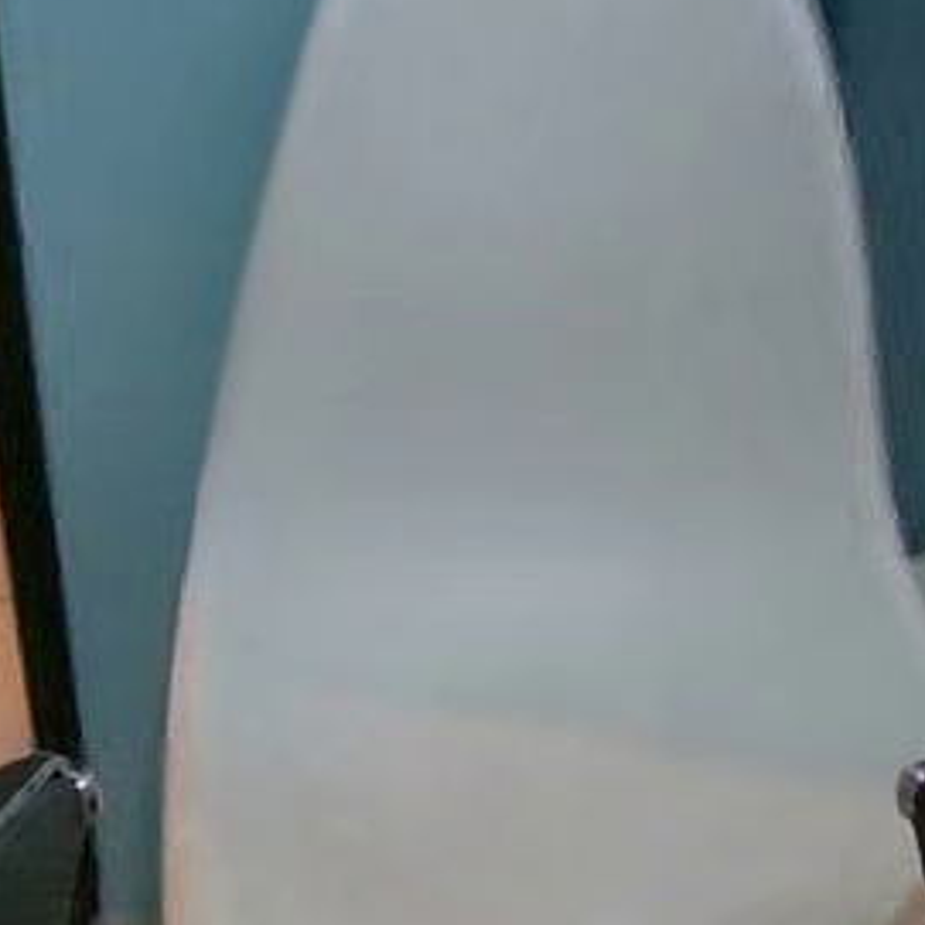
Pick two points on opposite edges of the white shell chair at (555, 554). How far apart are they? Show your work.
Physical size: about 38.4 cm
Edges: (191, 545), (904, 564)
Size in the image = sqrt((904 - 191)^2 + (564 - 545)^2) = 713 px
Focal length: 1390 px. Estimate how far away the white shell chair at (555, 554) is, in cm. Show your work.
Distance from the camera = focal length * physical size / size in the image = 1390 * 38.4 / 713 = 74.9 cm
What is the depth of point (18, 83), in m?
0.668
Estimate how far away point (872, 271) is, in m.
0.747
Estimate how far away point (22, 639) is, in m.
0.903
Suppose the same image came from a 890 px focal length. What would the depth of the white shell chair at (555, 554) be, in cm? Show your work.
Distance from the camera = focal length * physical size / size in the image = 890 * 38.4 / 713 = 47.9 cm
